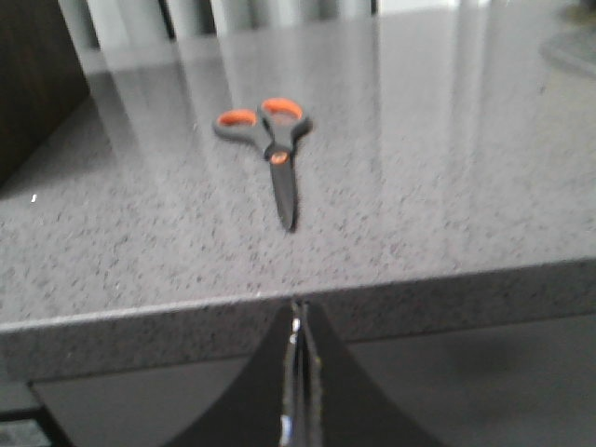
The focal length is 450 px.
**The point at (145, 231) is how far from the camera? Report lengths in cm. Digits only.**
27.4

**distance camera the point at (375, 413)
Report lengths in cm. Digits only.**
6.9

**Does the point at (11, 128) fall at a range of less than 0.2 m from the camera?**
no

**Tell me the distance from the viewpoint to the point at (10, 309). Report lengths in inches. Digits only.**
8.9

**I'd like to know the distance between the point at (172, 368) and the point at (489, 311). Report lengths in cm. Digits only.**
16.5

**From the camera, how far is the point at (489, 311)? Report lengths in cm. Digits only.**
23.0

